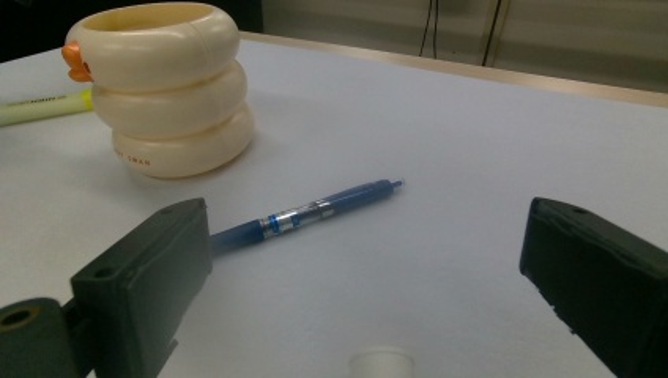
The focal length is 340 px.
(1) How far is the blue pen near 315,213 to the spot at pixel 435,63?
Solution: 14.3 inches
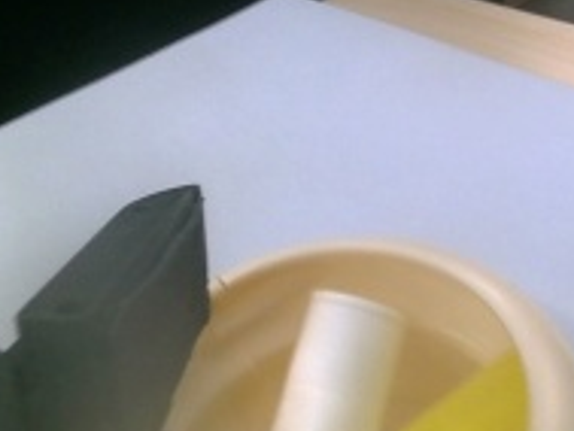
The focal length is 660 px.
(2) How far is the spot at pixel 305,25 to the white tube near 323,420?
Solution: 15.2 inches
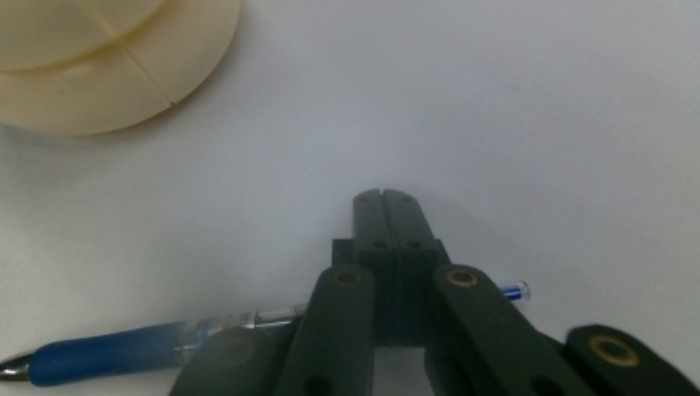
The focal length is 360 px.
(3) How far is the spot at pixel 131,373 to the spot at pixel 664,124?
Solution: 7.2 inches
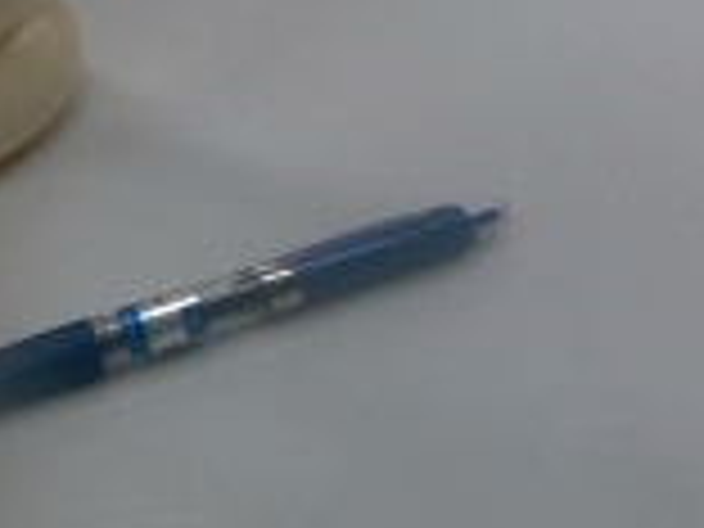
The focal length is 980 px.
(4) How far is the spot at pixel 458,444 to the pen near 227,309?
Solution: 2.1 inches
